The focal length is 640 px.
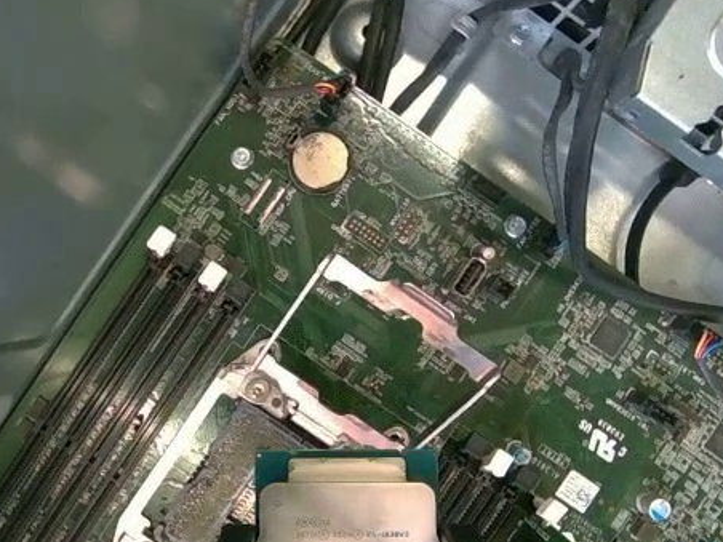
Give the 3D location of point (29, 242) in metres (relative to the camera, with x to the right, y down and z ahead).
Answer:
(-0.084, -0.007, 0.155)

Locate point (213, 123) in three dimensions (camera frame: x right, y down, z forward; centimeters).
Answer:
(-5.3, -5.2, 22.5)

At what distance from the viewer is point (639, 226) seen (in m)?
0.242

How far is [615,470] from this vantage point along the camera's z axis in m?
0.235

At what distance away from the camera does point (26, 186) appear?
136mm

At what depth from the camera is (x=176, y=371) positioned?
0.714 ft

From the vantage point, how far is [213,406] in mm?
219

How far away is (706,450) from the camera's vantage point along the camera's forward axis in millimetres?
239

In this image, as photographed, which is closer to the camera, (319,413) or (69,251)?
(69,251)

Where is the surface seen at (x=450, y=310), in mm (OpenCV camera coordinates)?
(31, 15, 230)

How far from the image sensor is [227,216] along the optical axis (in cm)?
22.4

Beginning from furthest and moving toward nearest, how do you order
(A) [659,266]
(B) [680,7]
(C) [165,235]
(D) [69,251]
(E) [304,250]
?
(A) [659,266] → (E) [304,250] → (C) [165,235] → (D) [69,251] → (B) [680,7]

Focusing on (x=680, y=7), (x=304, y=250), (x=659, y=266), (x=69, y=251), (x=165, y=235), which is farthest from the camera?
(x=659, y=266)

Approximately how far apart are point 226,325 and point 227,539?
3.59 inches

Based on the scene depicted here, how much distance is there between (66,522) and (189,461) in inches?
1.94

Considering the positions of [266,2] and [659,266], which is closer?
[266,2]

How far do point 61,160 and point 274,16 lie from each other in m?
0.108

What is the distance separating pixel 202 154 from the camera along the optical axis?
225mm

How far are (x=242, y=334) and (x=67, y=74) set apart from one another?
11.8 cm

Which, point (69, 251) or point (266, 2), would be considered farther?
point (266, 2)

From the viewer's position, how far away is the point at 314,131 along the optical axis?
0.223 meters

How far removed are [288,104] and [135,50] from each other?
0.087 meters

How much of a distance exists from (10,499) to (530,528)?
181 mm
